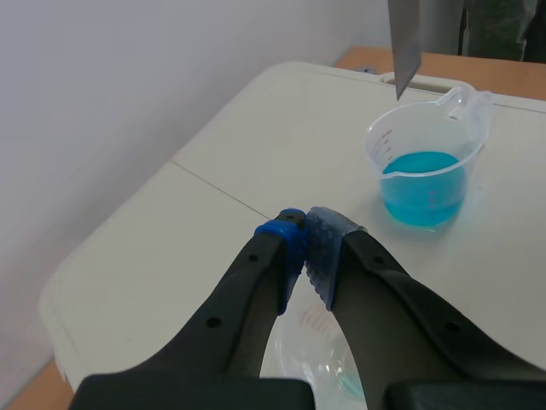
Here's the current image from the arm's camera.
<question>Which lies at a shorter distance from the camera: pixel (515,342) or pixel (398,207)?
A. pixel (515,342)
B. pixel (398,207)</question>
<answer>A. pixel (515,342)</answer>
<question>Which lies at a shorter distance from the camera: pixel (237,134) or pixel (40,371)?
A. pixel (40,371)
B. pixel (237,134)</question>
<answer>B. pixel (237,134)</answer>
<question>Which lies at a shorter distance from the camera: pixel (340,43) or pixel (23,25)?
A. pixel (340,43)
B. pixel (23,25)</question>
<answer>B. pixel (23,25)</answer>
